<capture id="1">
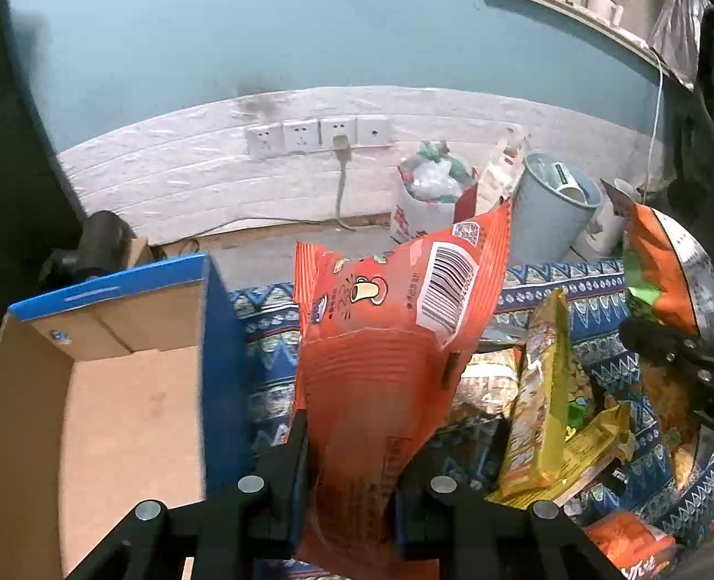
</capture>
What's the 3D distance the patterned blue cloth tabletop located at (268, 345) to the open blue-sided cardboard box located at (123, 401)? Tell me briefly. ~157 millimeters
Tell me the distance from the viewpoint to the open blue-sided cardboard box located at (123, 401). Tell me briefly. About 257 millimeters from the camera.
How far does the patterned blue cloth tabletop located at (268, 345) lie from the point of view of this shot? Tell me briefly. 291 millimeters, roughly.
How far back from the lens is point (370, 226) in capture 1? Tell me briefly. 966 millimeters from the camera.
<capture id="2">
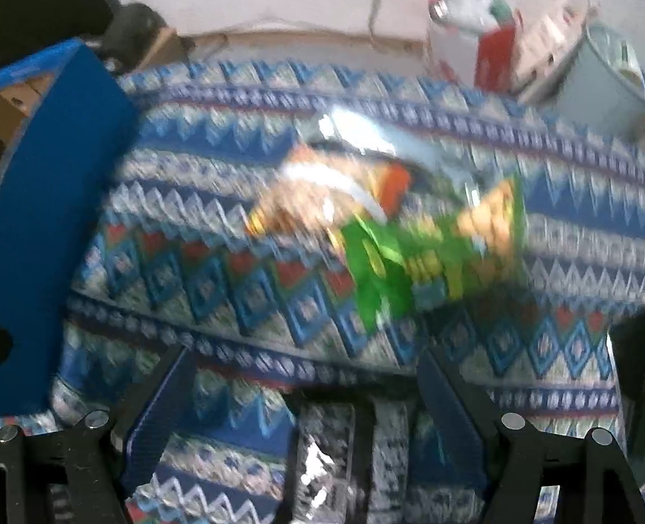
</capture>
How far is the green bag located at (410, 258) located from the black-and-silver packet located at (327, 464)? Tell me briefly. About 124 millimeters, straight-line.
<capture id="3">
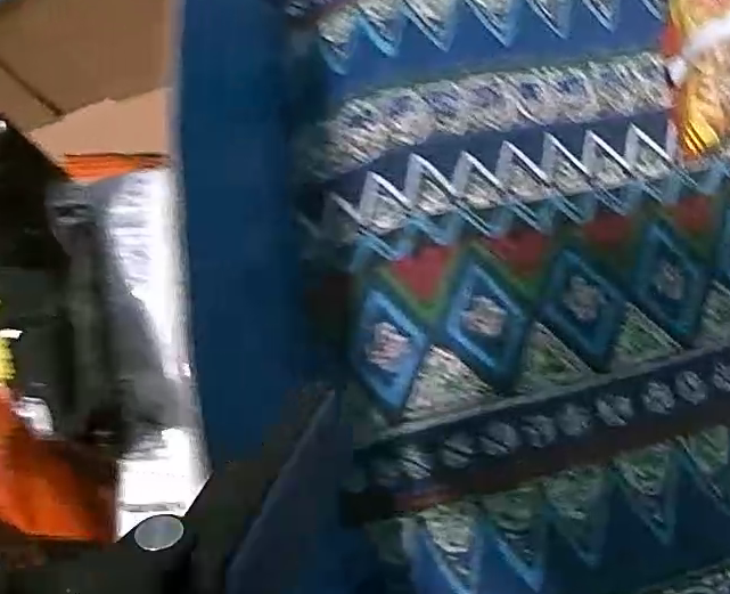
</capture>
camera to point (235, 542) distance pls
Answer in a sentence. The camera is 85 millimeters from point (235, 542).
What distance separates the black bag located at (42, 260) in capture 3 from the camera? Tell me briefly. Maybe 191 millimeters.
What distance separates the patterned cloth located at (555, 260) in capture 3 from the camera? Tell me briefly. About 242 millimeters.
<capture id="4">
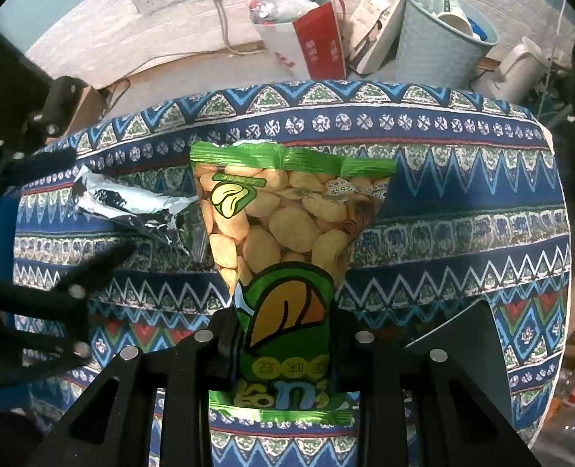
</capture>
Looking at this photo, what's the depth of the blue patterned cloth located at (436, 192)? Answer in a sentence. It's roughly 144 millimeters from the lens.
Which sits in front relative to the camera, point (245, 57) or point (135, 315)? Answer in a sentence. I'd say point (135, 315).
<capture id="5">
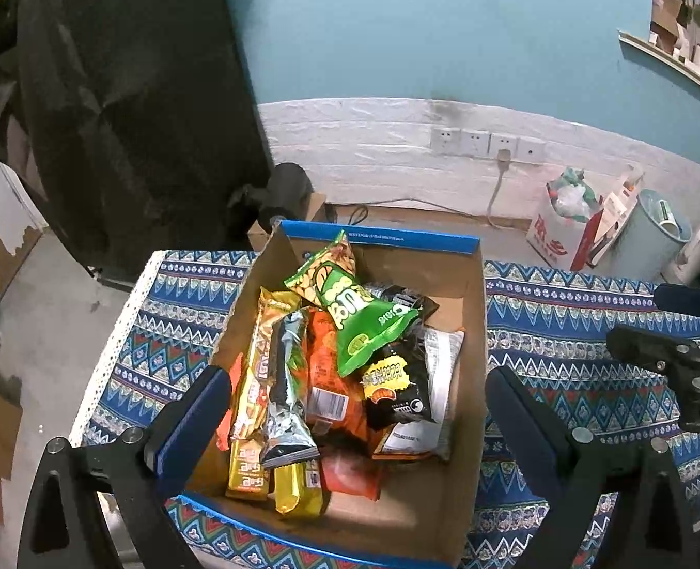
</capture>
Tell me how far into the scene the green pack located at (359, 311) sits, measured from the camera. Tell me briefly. Estimated at 248 millimeters.
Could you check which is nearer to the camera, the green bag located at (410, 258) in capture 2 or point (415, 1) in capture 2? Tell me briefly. The green bag located at (410, 258) in capture 2.
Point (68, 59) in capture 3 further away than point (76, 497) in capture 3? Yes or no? yes
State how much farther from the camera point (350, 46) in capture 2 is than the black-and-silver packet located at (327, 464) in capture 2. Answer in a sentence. The gap is 586 millimeters.
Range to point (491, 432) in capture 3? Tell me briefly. Depth: 223 millimeters.
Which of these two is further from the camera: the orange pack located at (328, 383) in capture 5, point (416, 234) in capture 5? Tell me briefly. Point (416, 234) in capture 5, I'd say.
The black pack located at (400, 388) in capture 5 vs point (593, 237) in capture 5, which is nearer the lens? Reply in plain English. The black pack located at (400, 388) in capture 5, by the look of it.
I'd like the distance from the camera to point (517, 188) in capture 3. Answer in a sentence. It's 251 millimeters away.
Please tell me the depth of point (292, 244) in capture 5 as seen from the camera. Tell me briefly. Looks like 377 millimeters.
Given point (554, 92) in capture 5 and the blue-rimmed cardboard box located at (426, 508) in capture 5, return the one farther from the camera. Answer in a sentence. Point (554, 92) in capture 5 is farther.
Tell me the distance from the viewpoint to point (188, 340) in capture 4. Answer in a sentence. The depth is 74 millimeters.
